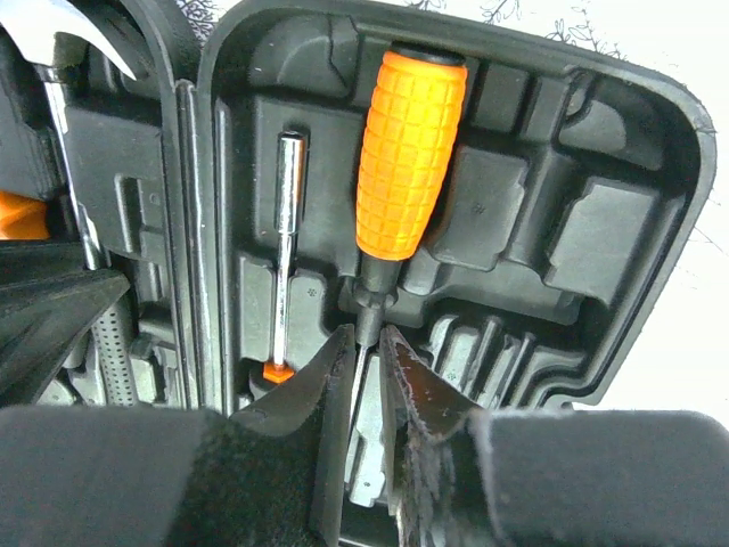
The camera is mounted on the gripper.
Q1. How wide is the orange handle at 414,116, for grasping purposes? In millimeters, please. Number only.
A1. 26

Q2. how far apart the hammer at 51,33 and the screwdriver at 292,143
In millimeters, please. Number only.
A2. 80

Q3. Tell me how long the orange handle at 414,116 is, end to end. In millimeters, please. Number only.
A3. 60

